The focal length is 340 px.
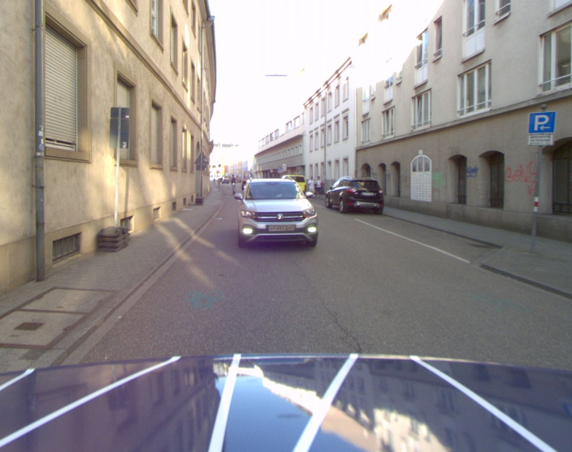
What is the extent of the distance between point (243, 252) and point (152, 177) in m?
4.81

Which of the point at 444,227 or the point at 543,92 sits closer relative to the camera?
the point at 543,92

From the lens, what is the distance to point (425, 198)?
15.4 m

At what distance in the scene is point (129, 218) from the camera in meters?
8.56

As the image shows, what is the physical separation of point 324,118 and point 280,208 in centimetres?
2602

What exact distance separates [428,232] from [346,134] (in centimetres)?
1561

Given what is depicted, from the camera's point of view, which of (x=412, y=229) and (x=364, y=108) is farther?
(x=364, y=108)

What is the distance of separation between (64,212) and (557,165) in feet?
40.2

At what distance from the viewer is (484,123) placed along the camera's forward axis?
11579 mm

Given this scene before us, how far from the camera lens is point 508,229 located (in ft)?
36.1

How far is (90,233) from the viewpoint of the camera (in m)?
6.39

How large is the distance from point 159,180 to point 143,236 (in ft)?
9.61

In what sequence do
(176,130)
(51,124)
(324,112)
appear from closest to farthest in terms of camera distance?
(51,124)
(176,130)
(324,112)

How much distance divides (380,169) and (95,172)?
16.7 meters

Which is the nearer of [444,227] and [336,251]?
[336,251]

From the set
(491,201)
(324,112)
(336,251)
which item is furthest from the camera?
(324,112)

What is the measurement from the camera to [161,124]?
37.4ft

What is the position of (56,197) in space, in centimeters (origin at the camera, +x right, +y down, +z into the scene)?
(-377, -45, 516)

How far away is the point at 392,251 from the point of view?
28.3 ft

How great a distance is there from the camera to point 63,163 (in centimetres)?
519

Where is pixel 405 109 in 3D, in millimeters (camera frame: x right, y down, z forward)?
(5502, -5588, 16768)

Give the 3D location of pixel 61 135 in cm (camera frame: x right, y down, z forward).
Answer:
(-393, -155, 538)

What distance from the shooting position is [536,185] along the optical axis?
9.98 m
